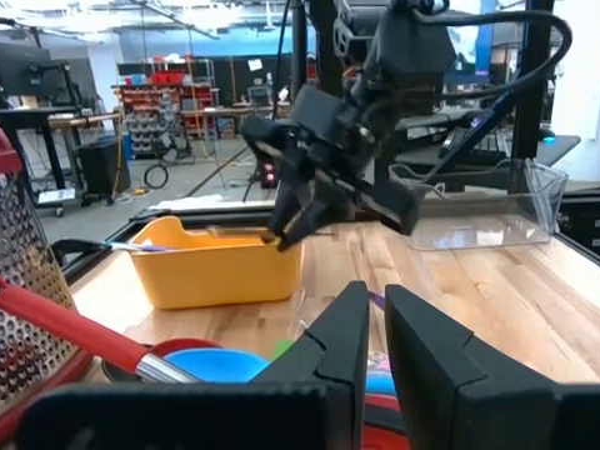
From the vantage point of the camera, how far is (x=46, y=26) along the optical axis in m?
4.19

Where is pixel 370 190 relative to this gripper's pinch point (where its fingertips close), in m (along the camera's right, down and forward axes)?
(0.046, -0.052, 0.265)

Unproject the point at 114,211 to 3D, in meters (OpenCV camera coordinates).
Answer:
(-1.467, -0.104, 3.365)

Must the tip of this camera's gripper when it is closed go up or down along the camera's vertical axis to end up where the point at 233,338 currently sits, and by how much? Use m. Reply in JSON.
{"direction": "down", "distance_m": 0.104}

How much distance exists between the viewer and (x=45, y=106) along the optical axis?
148.66 inches

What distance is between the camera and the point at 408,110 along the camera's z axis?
32.2 cm

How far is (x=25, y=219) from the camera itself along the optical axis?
13.86 inches

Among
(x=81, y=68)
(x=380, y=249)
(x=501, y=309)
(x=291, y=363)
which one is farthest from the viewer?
(x=81, y=68)

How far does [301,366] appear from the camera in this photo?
6.3cm

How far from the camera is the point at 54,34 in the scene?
13.723ft

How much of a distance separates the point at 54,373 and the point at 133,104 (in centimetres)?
459.5

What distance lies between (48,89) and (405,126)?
380.5cm

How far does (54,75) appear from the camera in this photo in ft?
12.48

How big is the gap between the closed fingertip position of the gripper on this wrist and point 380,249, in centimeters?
54.4

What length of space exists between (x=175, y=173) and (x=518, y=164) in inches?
155.99

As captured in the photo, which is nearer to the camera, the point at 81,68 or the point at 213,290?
the point at 213,290

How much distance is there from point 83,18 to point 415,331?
16.997ft

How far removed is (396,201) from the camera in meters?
0.37

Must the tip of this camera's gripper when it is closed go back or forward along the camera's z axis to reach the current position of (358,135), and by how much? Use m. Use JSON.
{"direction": "forward", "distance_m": 0.218}

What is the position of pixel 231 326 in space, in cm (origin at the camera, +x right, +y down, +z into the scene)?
(-7.7, 11.7, 47.1)

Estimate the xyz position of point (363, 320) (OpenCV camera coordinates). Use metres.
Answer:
(0.013, 0.020, 0.082)

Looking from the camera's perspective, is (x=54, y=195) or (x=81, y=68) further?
(x=81, y=68)

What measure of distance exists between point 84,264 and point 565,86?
4.15 metres

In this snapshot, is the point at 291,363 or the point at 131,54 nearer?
the point at 291,363

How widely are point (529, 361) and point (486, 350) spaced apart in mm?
393

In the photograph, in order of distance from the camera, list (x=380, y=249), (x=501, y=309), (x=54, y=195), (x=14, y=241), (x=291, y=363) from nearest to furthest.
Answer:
(x=291, y=363)
(x=14, y=241)
(x=501, y=309)
(x=380, y=249)
(x=54, y=195)

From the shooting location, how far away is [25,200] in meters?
0.35
